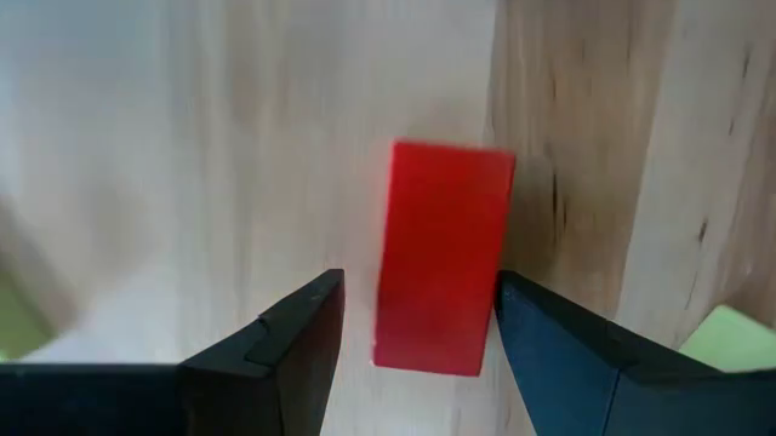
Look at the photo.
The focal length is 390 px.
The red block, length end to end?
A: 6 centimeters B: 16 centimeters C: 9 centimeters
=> A
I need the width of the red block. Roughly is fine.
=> 3 centimeters.
